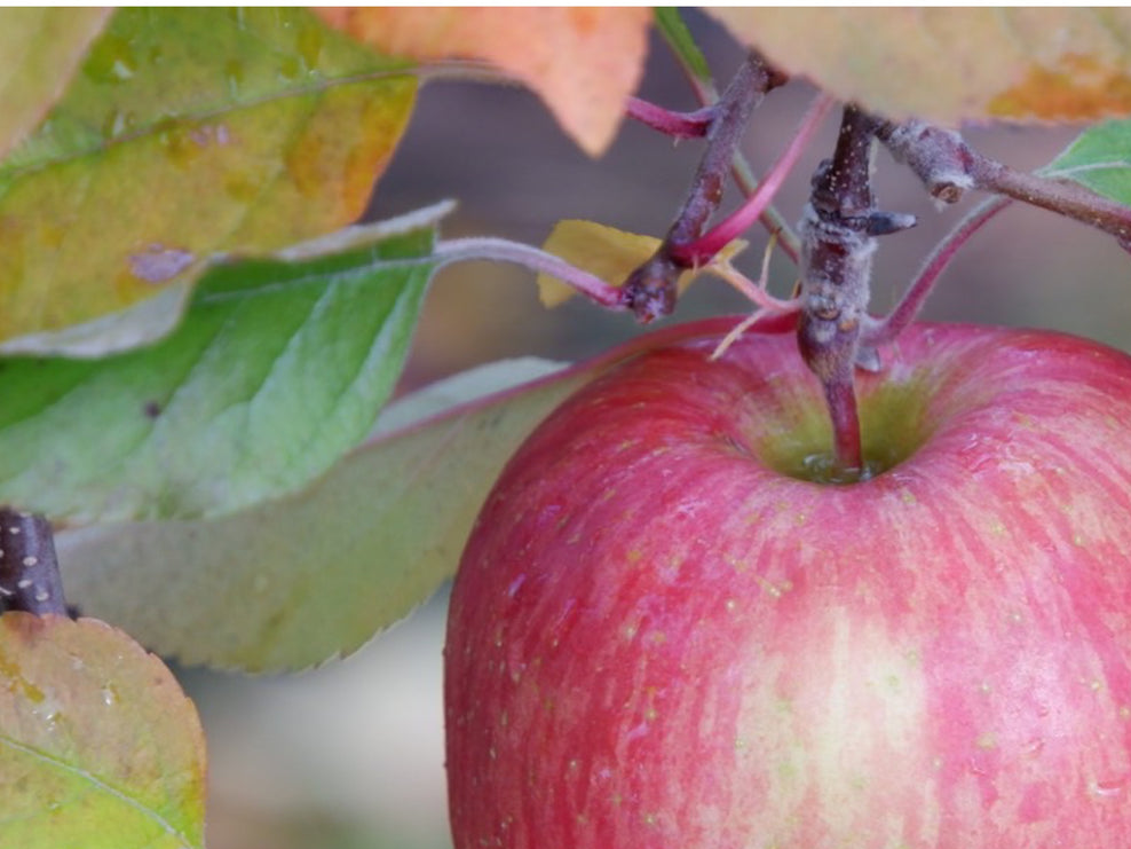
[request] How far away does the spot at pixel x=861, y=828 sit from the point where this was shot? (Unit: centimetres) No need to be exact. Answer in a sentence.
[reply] The depth of the spot at pixel x=861, y=828 is 25 cm.
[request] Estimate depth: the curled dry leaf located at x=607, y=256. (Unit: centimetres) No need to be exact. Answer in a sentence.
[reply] The distance between the lens and the curled dry leaf located at x=607, y=256 is 28 cm.
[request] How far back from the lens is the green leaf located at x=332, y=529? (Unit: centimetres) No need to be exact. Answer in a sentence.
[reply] The camera's distance to the green leaf located at x=332, y=529 comes out to 31 cm.
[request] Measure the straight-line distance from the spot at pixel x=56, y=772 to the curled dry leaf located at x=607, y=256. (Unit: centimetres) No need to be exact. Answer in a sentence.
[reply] The actual distance between the spot at pixel x=56, y=772 and the curled dry leaf located at x=607, y=256 is close to 8 cm.
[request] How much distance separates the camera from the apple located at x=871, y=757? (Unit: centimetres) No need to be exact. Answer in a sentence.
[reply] The camera sees the apple located at x=871, y=757 at a depth of 25 cm.
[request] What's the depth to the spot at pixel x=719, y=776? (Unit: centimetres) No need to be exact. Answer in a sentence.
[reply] From where the picture was taken, the spot at pixel x=719, y=776 is about 25 cm away.
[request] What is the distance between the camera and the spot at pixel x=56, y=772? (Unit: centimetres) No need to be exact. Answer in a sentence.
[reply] The spot at pixel x=56, y=772 is at a depth of 25 cm.
